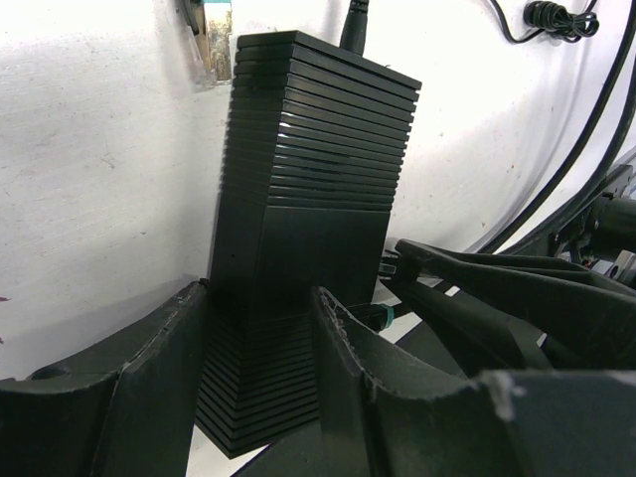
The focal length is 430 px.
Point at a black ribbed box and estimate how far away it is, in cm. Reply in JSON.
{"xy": [323, 104], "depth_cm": 13.3}
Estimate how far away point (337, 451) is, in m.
0.084
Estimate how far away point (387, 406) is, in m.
0.049
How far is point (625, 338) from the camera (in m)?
0.115
